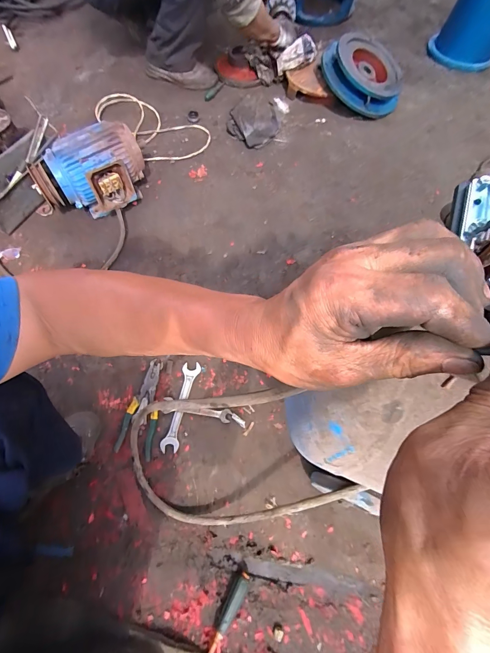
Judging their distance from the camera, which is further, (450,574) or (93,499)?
(93,499)

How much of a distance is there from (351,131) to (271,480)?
110.2 cm

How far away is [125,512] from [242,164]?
0.953 meters

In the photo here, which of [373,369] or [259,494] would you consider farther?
[259,494]

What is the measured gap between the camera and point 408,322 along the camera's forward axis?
146 mm

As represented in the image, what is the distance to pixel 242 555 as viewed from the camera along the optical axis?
57.3 centimetres

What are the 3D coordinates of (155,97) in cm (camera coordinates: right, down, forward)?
(-32.1, -81.2, 102.8)

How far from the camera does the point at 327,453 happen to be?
0.364 meters

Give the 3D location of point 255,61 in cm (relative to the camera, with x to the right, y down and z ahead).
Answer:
(2.9, -94.0, 106.3)

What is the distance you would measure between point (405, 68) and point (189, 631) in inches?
76.51

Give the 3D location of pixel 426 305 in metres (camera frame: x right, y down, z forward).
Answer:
(0.075, -0.010, 0.139)

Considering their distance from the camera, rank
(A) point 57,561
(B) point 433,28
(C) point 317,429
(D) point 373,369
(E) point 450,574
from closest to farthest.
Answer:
1. (E) point 450,574
2. (D) point 373,369
3. (C) point 317,429
4. (A) point 57,561
5. (B) point 433,28

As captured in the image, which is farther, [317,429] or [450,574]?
[317,429]

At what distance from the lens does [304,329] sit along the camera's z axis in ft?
0.526

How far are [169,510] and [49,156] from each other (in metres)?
0.865

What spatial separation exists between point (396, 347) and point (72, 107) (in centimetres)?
133.0

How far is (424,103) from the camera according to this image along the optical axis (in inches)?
46.68

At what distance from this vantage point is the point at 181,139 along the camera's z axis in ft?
3.185

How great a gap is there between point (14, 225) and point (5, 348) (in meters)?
0.769

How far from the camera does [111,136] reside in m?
0.728

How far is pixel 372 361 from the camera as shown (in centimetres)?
16.5

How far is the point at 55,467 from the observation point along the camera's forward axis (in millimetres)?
474

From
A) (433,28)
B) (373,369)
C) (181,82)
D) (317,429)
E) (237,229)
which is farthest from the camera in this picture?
(433,28)
